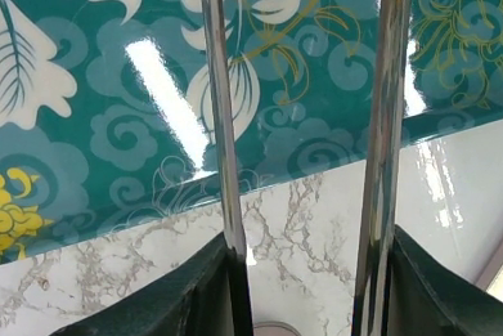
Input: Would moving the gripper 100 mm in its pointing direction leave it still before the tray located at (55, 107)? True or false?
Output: False
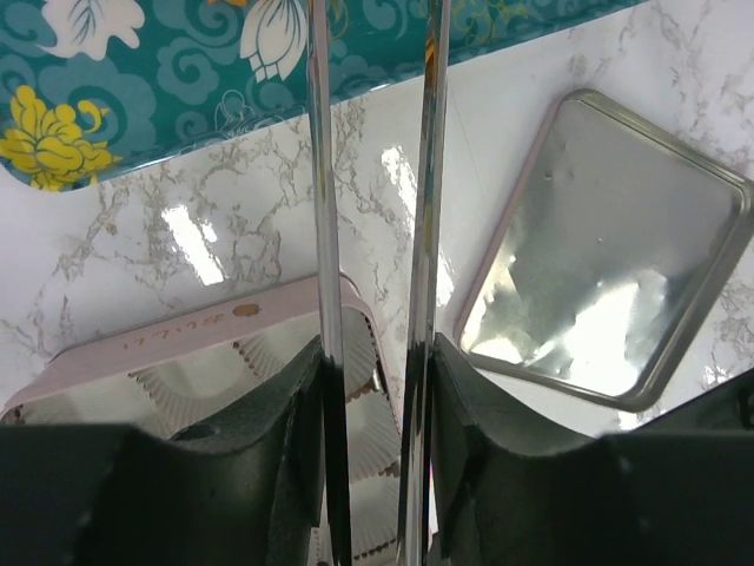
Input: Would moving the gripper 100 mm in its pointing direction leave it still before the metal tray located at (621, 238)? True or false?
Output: True
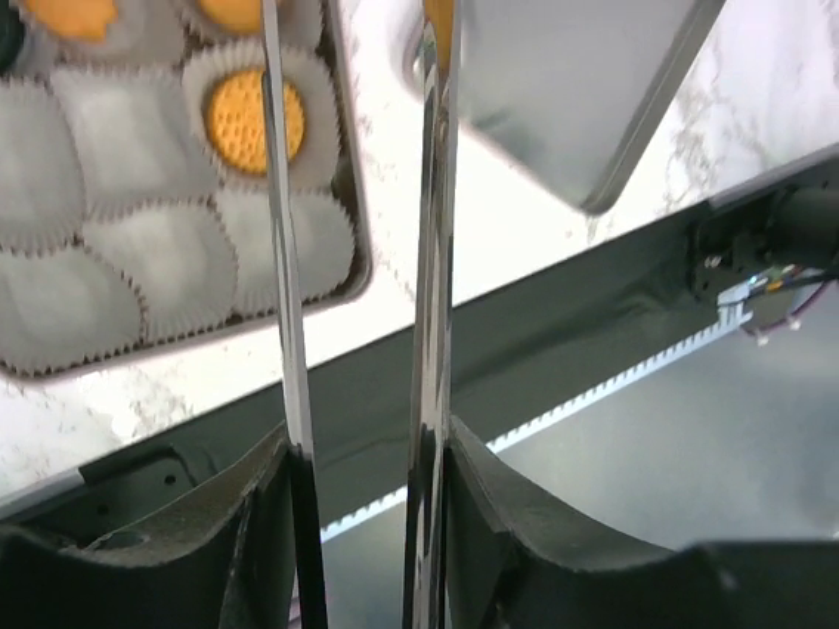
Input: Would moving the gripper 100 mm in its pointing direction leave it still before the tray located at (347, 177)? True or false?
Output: True
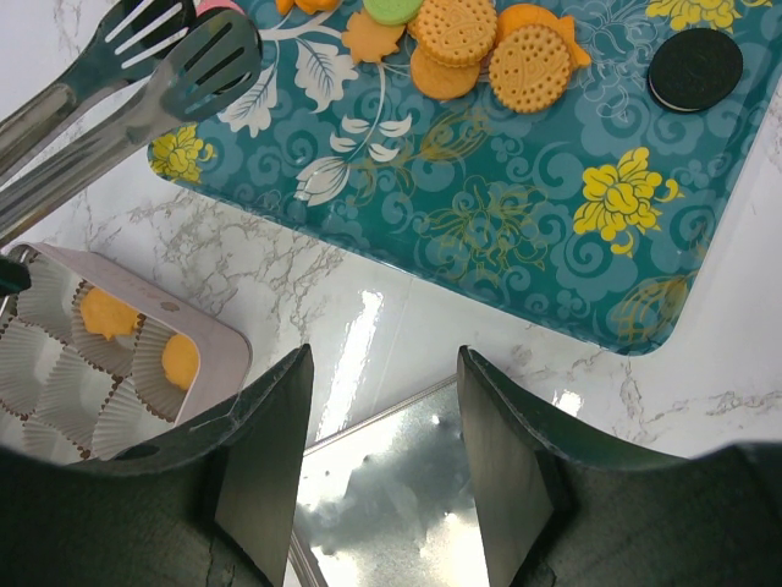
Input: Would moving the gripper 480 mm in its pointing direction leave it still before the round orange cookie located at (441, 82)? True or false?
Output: False
